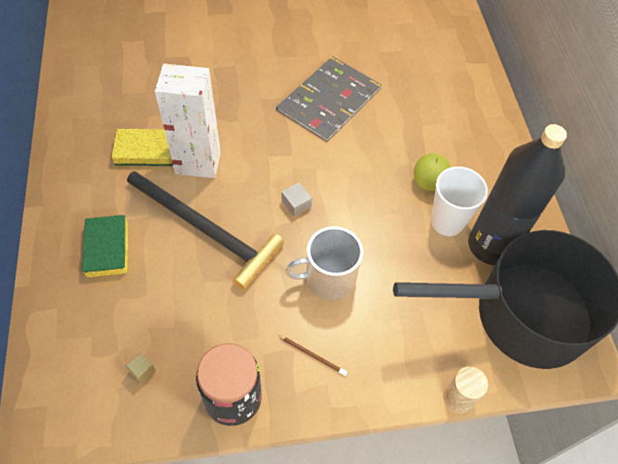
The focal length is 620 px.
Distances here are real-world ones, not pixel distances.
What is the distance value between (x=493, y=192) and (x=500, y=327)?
21.4 cm

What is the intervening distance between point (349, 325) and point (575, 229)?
0.51 m

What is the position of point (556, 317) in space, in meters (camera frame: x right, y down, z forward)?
(0.424, 0.145, 1.043)

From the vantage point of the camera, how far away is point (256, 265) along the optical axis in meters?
1.05

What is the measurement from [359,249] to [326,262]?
9.2 centimetres

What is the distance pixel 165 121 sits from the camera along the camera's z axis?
41.19 inches

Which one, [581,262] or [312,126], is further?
[312,126]

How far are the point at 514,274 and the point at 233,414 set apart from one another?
0.54 m

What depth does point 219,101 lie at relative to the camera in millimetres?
1271

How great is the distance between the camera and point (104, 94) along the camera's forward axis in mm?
1269

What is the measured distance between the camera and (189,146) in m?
1.10

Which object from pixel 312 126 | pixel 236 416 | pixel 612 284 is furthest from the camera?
pixel 312 126

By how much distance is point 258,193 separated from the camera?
115.8cm

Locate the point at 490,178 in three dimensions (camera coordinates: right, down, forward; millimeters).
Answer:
(355, -105, 1197)

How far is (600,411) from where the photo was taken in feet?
3.80

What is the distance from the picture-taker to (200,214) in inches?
43.54
